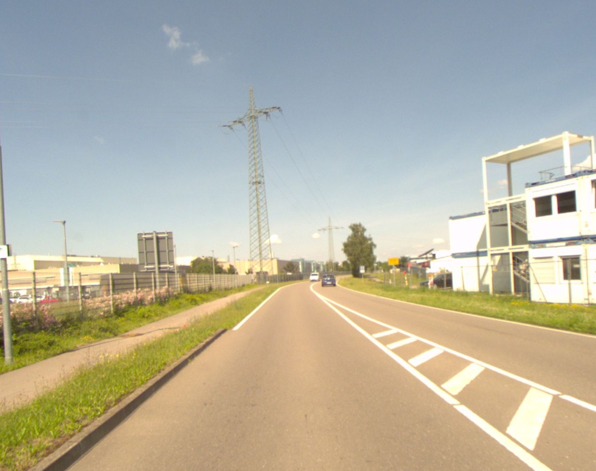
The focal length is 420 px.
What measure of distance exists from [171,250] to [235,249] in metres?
21.9

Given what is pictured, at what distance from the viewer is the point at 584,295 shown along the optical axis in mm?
17817

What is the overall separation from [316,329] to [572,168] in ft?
57.3

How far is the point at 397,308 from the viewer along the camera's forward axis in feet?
60.1

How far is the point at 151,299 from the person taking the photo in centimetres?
2010

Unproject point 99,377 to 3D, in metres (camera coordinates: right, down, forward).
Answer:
(-2.94, 2.09, 5.91)

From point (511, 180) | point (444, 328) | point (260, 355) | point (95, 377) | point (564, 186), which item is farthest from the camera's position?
point (511, 180)

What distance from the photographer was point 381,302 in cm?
2240

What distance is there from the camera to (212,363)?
800 cm

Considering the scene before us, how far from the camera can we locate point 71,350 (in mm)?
10331

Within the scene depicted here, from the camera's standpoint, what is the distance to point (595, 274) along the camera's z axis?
17.5m

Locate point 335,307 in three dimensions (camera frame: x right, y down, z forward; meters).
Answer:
(1.73, 3.47, 19.84)

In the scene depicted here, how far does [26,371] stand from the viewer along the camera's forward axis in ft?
27.3

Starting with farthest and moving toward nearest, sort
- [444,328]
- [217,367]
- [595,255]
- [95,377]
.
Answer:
[595,255]
[444,328]
[217,367]
[95,377]

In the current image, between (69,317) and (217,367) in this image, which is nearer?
(217,367)

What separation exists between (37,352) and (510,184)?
27072 millimetres

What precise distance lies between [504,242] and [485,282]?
300 centimetres

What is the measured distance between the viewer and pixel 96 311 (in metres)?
15.2

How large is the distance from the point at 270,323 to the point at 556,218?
44.3ft

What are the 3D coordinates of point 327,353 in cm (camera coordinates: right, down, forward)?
(59, 247, 860)

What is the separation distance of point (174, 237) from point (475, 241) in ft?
66.5

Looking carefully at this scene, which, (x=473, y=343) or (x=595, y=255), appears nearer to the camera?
(x=473, y=343)

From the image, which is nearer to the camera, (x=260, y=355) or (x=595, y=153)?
(x=260, y=355)
